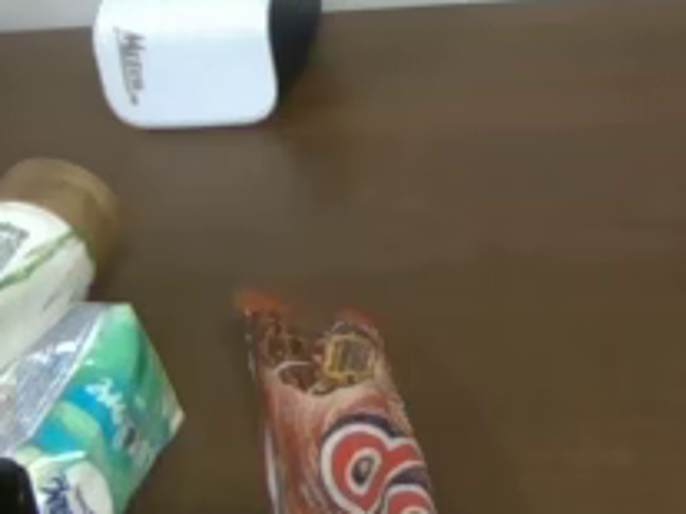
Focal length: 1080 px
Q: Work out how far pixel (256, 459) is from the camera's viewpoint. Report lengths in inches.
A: 14.0 in
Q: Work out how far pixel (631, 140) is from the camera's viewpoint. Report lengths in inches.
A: 18.2 in
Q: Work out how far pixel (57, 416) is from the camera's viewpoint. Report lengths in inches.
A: 12.6 in
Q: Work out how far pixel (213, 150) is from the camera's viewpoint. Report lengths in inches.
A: 21.1 in
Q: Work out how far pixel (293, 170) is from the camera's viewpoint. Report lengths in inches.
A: 19.9 in
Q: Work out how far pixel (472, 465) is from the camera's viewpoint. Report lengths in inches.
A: 13.0 in
